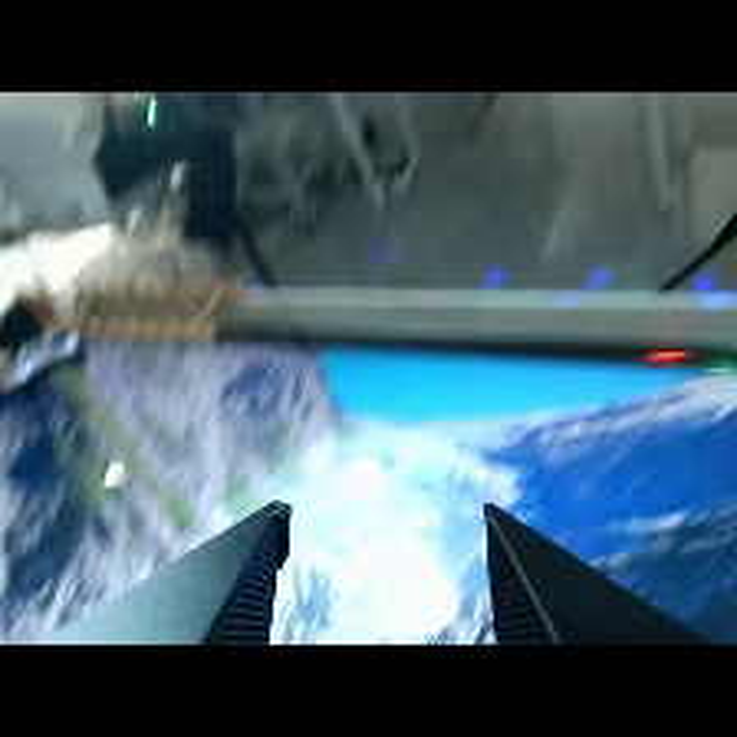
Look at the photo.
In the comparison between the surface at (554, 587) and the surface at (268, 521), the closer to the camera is the surface at (554, 587).
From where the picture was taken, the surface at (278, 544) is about 15.7 centimeters away.
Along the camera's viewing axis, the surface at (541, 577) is 12.8 centimeters out.
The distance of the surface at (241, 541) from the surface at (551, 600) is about 5.6 centimeters.
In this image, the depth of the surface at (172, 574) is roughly 12.7 centimeters.
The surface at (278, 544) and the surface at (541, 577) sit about 5.5 centimeters from each other.
